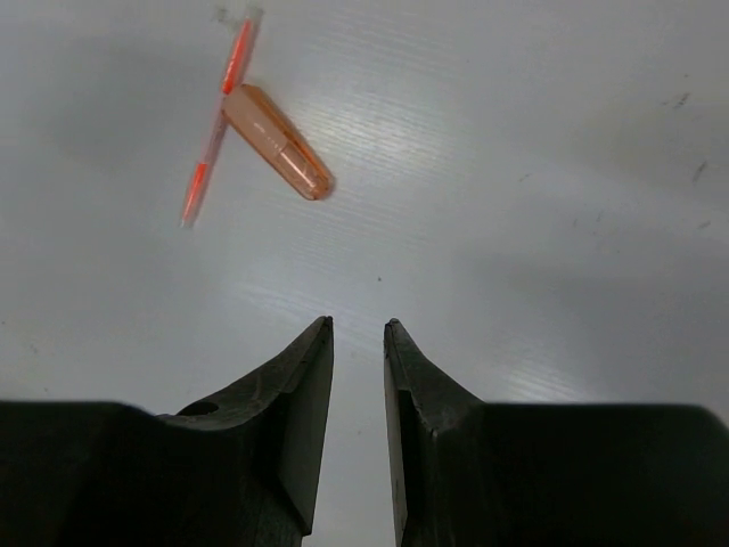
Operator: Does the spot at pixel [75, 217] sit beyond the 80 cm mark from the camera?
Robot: no
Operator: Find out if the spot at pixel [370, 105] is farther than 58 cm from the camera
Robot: no
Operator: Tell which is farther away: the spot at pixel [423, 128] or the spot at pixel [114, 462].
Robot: The spot at pixel [423, 128] sits farther back.
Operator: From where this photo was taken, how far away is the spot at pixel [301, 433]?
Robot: The camera is 9.8 cm from the spot at pixel [301, 433].
